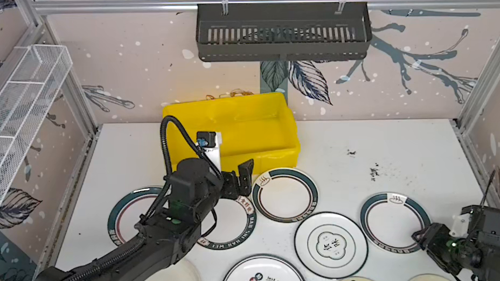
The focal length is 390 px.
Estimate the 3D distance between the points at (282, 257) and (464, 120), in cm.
77.0
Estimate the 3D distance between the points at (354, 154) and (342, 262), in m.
0.368
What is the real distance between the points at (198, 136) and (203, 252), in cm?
33.8
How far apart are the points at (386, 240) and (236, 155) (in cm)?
44.4
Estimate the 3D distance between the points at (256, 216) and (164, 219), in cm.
37.8
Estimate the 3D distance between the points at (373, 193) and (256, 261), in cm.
38.1
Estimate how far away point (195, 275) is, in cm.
89.7
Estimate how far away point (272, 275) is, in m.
0.916
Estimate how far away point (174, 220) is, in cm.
67.5
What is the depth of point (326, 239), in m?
0.977
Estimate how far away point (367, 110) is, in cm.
126.5
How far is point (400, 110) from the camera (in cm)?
125.1
